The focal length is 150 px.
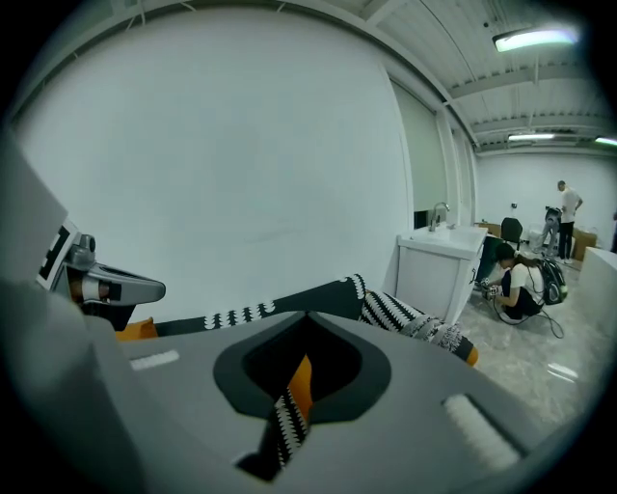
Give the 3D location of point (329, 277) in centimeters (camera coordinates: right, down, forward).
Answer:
(11.1, 17.5, 73.4)

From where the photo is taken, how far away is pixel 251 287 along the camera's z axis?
1.928 ft

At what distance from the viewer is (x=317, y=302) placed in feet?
2.142

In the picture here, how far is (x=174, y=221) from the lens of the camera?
0.437 m

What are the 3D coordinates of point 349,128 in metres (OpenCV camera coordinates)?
(0.227, -0.625, 0.658)

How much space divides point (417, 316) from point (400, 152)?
1.032 metres

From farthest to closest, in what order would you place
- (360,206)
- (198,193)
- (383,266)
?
(383,266) → (360,206) → (198,193)

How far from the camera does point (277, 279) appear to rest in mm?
629

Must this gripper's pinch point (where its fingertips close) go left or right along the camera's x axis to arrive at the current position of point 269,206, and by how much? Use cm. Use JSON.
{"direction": "left", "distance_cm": 14.9}

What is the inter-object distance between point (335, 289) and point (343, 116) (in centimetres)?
93.1

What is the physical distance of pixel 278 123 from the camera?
1.714 feet

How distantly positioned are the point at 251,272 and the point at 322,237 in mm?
357

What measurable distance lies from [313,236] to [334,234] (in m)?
0.110

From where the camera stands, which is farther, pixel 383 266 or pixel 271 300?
pixel 383 266

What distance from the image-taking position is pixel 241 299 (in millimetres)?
578

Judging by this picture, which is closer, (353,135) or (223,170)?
(223,170)

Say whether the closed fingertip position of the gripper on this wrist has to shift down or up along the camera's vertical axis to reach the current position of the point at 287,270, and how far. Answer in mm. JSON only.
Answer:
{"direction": "down", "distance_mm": 69}

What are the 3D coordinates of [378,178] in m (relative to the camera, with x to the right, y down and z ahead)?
(0.421, -0.384, 0.777)

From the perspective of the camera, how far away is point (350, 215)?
0.732 meters

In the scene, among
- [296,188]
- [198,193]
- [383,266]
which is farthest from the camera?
[383,266]

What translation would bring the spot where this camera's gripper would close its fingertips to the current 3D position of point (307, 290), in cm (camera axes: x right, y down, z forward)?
(0.4, 17.7, 57.8)

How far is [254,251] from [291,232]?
175mm

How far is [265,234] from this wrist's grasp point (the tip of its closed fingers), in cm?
51.4

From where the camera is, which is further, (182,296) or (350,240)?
(350,240)

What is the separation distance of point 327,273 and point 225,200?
57.0cm

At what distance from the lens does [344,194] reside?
701 millimetres

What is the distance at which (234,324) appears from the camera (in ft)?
1.644
